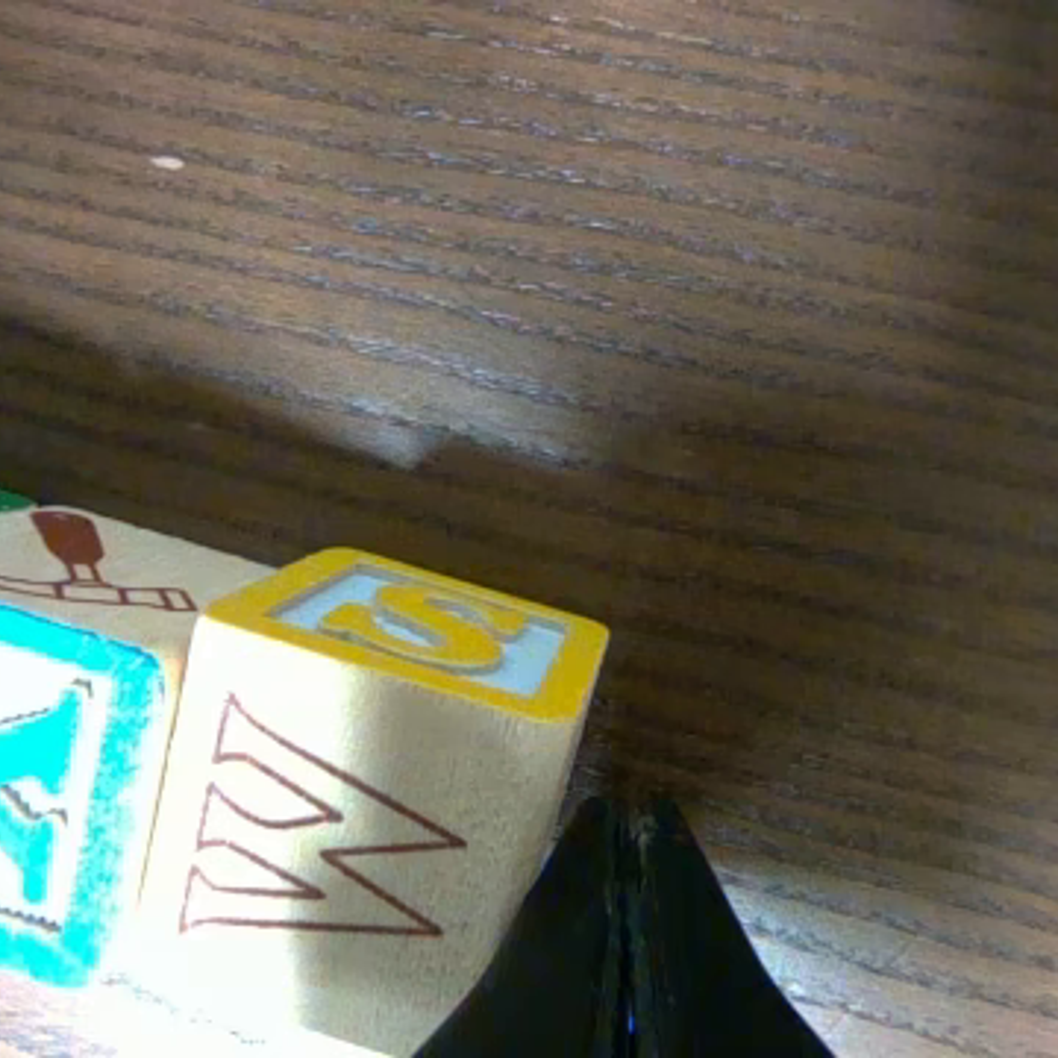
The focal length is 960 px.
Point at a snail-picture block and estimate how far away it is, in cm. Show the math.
Position in the image: (386, 695)
Endpoints: (172, 751), (542, 856)
Size in pixels = sqrt((542 - 172)**2 + (856 - 751)**2) = 385 px
Actual size ~ 3.0 cm
Depth = focal length * actual size / size in pixels = 960 * 3.0 / 385 = 7.5 cm
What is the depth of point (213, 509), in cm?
10.0
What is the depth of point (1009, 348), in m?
0.090
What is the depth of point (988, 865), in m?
0.097
